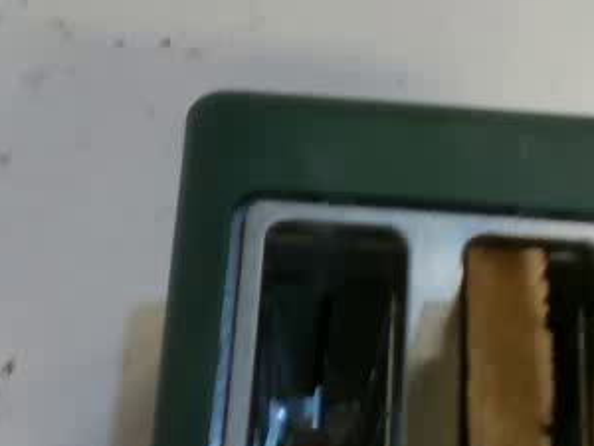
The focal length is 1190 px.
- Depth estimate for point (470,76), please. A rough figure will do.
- approximately 494 mm
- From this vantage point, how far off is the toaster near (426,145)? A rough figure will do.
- approximately 296 mm
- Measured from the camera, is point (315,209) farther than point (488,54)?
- no
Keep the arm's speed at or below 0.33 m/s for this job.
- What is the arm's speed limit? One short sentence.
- The arm's speed limit is 0.33 m/s.
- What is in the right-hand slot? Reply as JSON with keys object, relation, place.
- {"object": "slice of bread", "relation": "in", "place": "right-hand slot"}
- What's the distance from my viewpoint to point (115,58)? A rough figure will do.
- approximately 493 mm
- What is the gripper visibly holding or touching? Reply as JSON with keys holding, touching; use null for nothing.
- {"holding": null, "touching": null}
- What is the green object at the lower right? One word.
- Toaster
